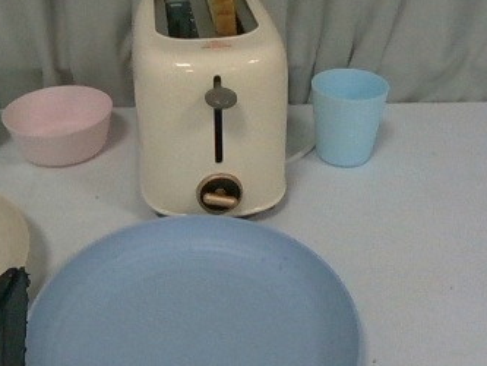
Along the gripper's forward direction, how far do the fingertips have left to the blue plate near 190,344?
[A] 34cm [B] 20cm [C] 12cm
[B] 20cm
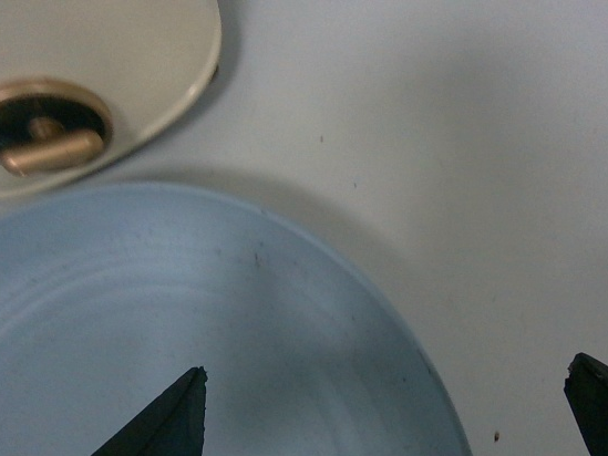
Along the gripper's forward direction, how far do the fingertips have left to the blue plate near 198,321?
[A] 5cm [B] 8cm [C] 13cm
[A] 5cm
